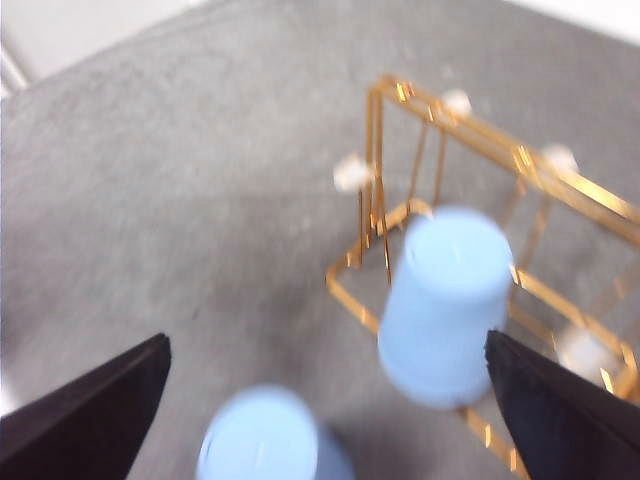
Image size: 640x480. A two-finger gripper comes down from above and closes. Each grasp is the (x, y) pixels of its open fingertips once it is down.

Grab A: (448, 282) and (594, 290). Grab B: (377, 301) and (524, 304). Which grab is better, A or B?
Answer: B

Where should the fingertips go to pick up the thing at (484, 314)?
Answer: [[378, 279], [524, 315]]

